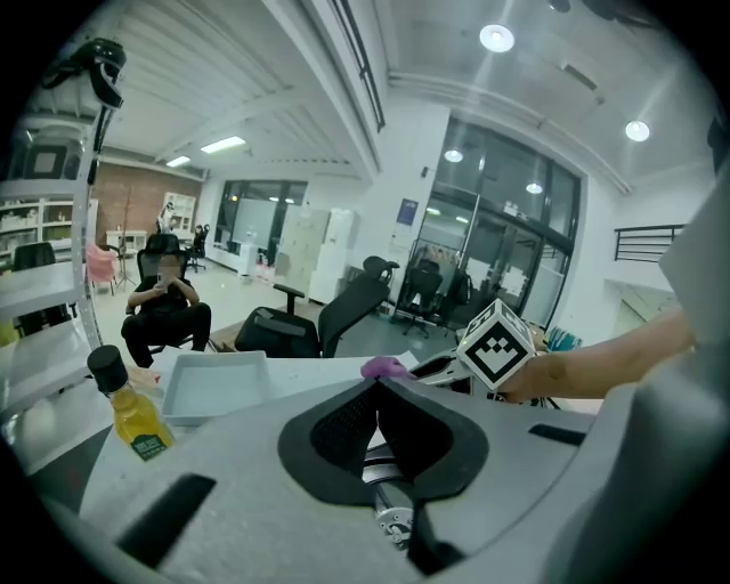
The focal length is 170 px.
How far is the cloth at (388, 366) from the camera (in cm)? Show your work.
Physical size ~ 7.1 cm
Endpoints: (362, 366), (405, 367)
Size in the image = sqrt((405 - 362)**2 + (367 - 366)**2) = 43 px
Distance = focal length * physical size / size in the image = 170 * 7.1 / 43 = 28.1 cm
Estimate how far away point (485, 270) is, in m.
3.00
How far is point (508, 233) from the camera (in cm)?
278.8
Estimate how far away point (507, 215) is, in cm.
272.0
